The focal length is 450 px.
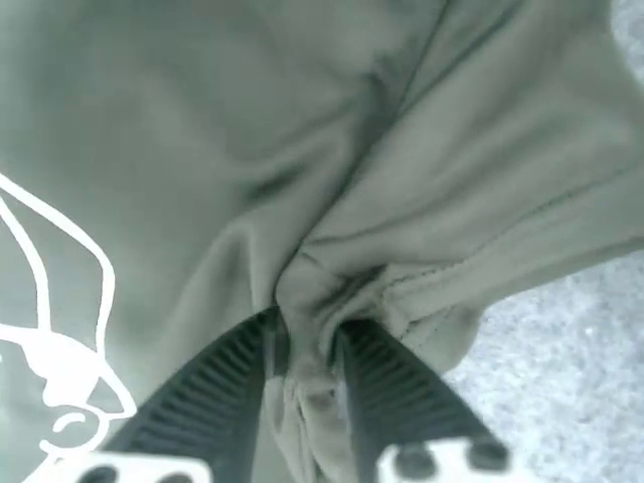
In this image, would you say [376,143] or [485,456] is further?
[376,143]

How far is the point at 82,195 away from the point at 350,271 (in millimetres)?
91

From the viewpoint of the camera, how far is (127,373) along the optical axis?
0.166 m

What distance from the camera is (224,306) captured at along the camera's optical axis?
0.156 meters

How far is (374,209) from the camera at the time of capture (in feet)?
0.466

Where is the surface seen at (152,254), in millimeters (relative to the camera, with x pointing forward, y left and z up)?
(153, 56, -4)

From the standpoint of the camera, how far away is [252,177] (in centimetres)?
14.4

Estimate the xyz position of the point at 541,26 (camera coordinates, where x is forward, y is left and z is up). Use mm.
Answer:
(128, -62, 61)

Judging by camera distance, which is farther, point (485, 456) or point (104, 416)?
point (104, 416)

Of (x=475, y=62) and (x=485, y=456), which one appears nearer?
(x=485, y=456)

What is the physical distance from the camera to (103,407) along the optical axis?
0.171m

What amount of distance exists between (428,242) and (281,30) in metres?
0.078

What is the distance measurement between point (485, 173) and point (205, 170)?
0.285ft

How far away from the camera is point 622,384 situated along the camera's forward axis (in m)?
0.156

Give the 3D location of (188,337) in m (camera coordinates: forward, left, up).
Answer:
(0.159, 0.046, -0.033)

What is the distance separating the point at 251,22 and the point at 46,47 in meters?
0.063

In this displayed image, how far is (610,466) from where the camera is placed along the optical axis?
0.541 feet

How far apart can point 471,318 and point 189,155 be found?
10.7 cm

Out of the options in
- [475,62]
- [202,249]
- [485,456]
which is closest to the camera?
[485,456]

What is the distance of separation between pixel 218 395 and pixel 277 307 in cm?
4.1

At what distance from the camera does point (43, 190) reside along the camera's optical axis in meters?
0.149

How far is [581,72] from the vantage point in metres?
0.132

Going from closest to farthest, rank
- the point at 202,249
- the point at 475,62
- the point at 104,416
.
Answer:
the point at 475,62
the point at 202,249
the point at 104,416
